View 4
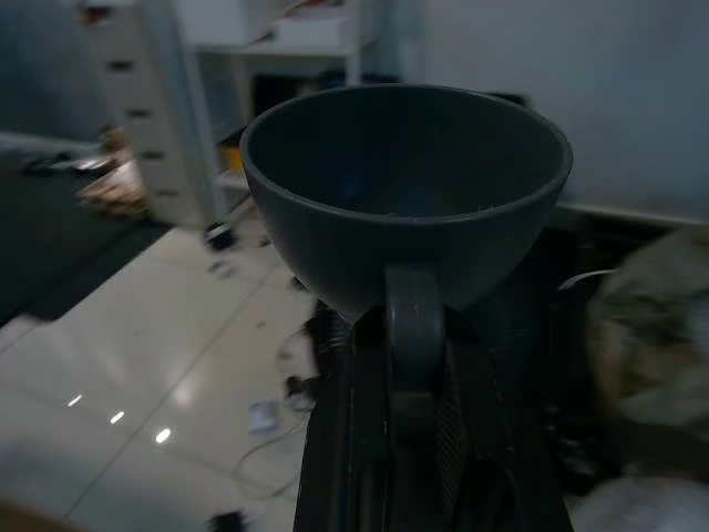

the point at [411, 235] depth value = 0.097 m
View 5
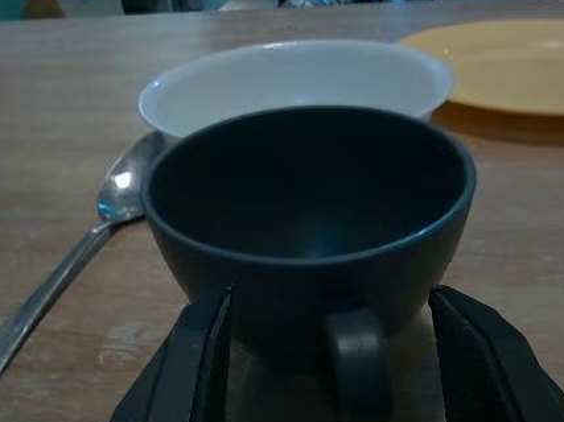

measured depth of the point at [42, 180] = 0.317 m
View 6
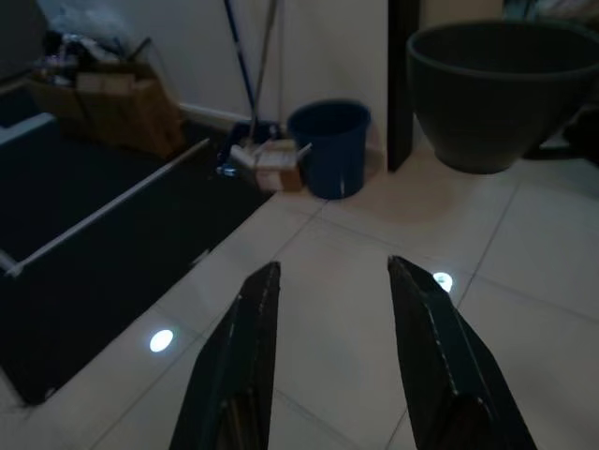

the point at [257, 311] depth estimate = 0.082 m
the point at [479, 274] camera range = 0.956 m
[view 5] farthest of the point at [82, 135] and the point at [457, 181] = the point at [82, 135]
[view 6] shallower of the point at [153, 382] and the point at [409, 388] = the point at [409, 388]
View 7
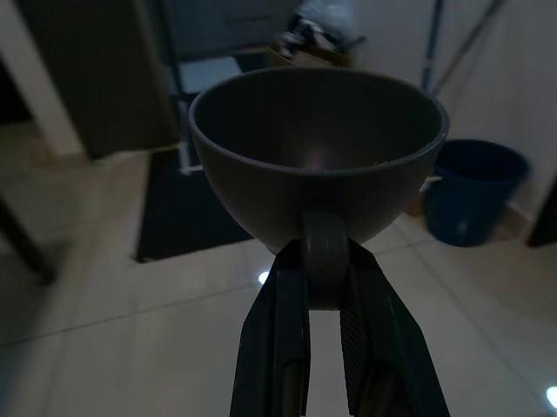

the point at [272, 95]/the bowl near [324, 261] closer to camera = the bowl near [324, 261]
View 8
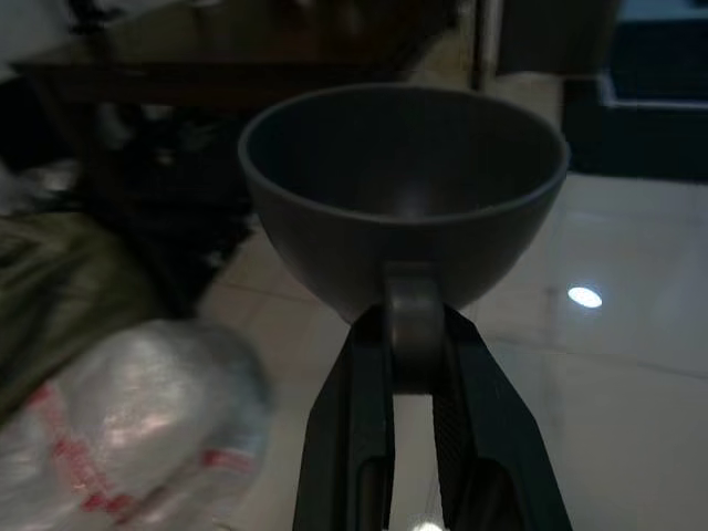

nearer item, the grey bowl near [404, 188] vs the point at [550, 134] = the point at [550, 134]
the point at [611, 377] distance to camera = 0.860 m
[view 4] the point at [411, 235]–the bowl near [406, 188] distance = 0.095 m
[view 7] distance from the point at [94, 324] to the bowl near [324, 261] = 1.054 m
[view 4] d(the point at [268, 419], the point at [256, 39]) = 0.970 m
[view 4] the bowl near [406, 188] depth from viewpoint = 0.188 m
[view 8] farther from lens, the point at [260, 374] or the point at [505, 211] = the point at [260, 374]
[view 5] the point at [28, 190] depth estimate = 0.306 m
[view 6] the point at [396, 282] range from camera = 0.101 m
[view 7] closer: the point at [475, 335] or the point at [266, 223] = the point at [266, 223]
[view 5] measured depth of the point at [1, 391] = 0.178 m
